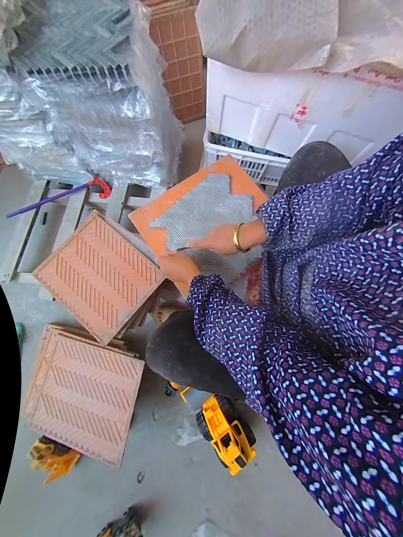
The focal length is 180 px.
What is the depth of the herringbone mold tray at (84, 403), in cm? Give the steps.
Opposite edges: (87, 333), (58, 442)
Real span ≈ 33.7 cm
Apparent span = sqrt((87 - 58)^2 + (442 - 333)^2) = 113 px
Distance from the camera = focal length * real span / apparent span = 180 * 33.7 / 113 = 53.7 cm
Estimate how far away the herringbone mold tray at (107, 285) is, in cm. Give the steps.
Opposite edges: (67, 239), (145, 317)
Real span ≈ 35.5 cm
Apparent span = sqrt((145 - 67)^2 + (317 - 239)^2) = 110 px
Distance from the camera = focal length * real span / apparent span = 180 * 35.5 / 110 = 58.1 cm
